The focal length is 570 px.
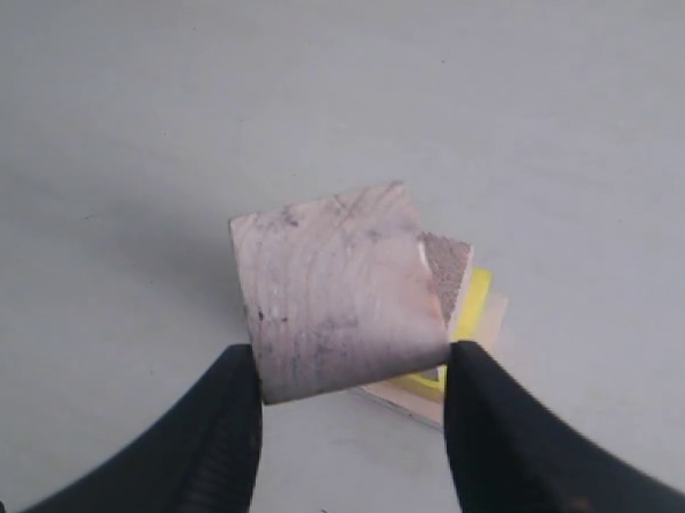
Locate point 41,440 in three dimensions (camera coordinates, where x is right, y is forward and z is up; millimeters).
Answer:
(-221, 431, -135)

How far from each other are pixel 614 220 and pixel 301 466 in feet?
1.27

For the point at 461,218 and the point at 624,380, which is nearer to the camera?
the point at 624,380

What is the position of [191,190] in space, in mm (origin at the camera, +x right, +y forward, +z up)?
(-127, 478, 56)

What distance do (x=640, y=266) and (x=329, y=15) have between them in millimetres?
336

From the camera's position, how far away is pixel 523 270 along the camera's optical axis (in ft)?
1.33

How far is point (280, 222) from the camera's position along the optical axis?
11.8cm

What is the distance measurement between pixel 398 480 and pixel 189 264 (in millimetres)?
406

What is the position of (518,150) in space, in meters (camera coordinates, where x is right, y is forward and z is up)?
(0.135, 0.435, 0.081)

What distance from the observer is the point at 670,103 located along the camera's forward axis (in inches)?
16.74

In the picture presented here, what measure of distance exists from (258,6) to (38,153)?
24.4 cm

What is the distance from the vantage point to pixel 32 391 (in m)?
0.45

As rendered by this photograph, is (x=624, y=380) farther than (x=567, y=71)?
No

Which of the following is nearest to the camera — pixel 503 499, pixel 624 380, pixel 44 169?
pixel 503 499

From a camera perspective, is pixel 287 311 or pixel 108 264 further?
pixel 108 264

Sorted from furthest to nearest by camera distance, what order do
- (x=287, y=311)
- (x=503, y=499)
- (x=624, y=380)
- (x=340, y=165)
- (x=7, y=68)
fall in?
(x=7, y=68)
(x=340, y=165)
(x=624, y=380)
(x=287, y=311)
(x=503, y=499)

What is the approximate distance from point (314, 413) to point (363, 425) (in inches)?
0.40

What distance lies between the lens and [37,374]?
0.45 metres

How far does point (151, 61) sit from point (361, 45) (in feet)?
0.66

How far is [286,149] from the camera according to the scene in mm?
474

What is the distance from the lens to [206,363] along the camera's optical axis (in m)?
0.43

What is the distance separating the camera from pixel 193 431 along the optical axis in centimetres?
8.0

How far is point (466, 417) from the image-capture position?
99 mm
